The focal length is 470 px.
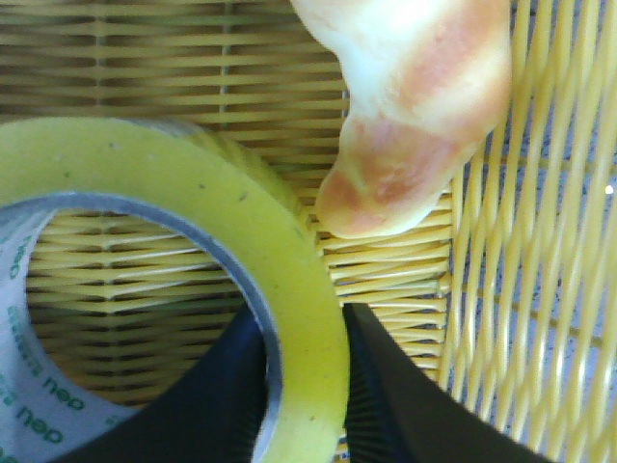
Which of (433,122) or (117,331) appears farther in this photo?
(117,331)

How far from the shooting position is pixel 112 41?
0.135m

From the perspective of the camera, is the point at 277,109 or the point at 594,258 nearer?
the point at 594,258

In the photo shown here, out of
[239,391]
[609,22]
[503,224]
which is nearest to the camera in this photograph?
[239,391]

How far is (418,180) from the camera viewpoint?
12.6cm

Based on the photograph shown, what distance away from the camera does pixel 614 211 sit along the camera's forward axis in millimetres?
115

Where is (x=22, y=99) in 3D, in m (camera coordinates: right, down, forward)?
(-0.080, -0.034, 0.136)

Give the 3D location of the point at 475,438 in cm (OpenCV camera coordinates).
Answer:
(2.2, 2.9, 6.3)

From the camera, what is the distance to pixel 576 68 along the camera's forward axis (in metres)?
0.120

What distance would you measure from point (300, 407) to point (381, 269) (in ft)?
0.230

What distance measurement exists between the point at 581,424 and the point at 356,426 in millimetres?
71

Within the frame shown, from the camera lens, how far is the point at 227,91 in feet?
0.458

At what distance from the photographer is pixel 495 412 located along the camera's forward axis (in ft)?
0.485

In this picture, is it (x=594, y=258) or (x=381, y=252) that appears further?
(x=381, y=252)

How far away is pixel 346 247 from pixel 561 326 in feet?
0.208

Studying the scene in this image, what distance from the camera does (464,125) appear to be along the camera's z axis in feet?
0.396

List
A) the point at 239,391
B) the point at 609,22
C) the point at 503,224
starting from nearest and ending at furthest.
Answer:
the point at 239,391 → the point at 609,22 → the point at 503,224

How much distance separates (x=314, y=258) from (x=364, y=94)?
5.3cm

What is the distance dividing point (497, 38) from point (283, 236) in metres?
0.075

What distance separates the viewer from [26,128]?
7.8cm

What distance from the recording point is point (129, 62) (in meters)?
0.136

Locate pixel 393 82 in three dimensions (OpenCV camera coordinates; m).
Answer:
(0.021, -0.033, 0.115)

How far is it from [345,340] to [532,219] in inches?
2.87
